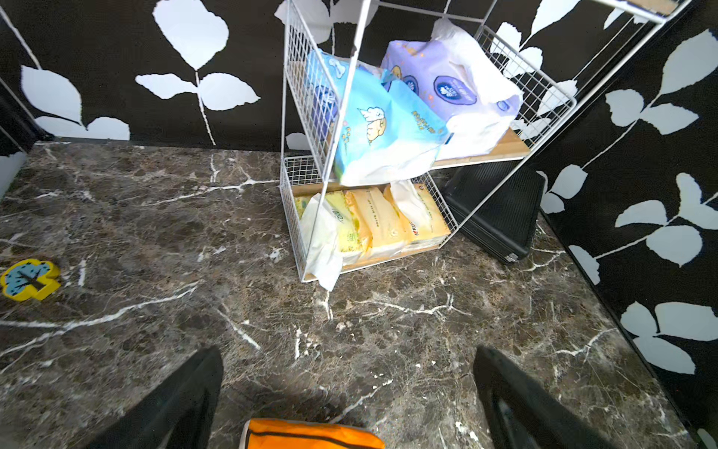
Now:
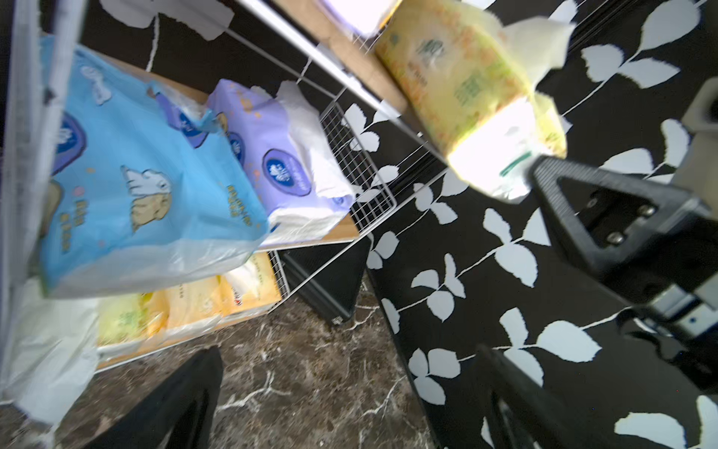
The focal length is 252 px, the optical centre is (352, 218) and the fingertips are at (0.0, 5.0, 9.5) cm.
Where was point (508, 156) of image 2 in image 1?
out of view
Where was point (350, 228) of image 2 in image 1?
[518, 145]
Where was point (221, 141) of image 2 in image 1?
[401, 83]
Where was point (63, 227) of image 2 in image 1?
[344, 142]
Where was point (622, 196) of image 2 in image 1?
out of view
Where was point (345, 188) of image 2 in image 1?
[511, 91]
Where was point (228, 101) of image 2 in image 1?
[398, 55]
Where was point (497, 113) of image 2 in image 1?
out of view
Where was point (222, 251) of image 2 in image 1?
[419, 149]
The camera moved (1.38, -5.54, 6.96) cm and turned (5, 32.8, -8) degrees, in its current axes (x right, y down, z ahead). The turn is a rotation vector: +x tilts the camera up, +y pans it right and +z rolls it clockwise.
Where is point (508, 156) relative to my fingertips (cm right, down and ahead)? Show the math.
Same point in image 1: out of view, so can't triangulate
Depth ~ 14.9 cm
Right of the camera ~ 9.2 cm
Down from the camera ~ -3.4 cm
From the fingertips = (right, down, depth) - fingertips = (9.2, -3.4, 14.9) - (0.0, 5.0, 9.5) = (9.2, -8.4, 5.4) cm
Between the fingers? no
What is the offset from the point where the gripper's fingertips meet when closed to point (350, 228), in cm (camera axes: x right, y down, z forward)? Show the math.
Same point in image 1: (518, 145)
Lens distortion: small, but non-square pixels can throw off triangulation
Depth ~ 35.3 cm
Right of the camera = (x - centre x) * depth / focal length = (350 - 352) * 35.3 / 252 = -0.3 cm
Down from the camera = (y - centre y) * depth / focal length = (228 - 218) * 35.3 / 252 = 1.4 cm
From the fingertips = (right, down, depth) - fingertips = (-0.3, 1.4, 35.3) - (0.0, 5.0, 9.5) = (-0.3, -3.6, 25.8) cm
Between the fingers? no
